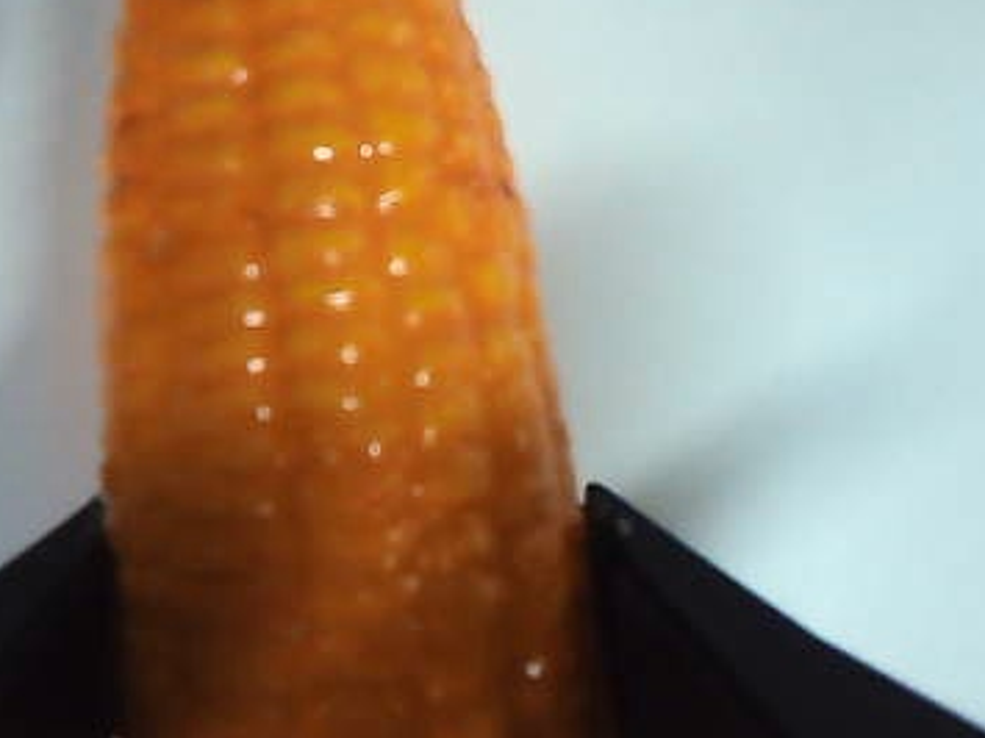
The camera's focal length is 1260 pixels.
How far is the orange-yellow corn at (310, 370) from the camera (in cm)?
11.6
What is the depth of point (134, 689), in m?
0.11
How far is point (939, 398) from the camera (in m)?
0.17
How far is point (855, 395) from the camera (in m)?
0.17
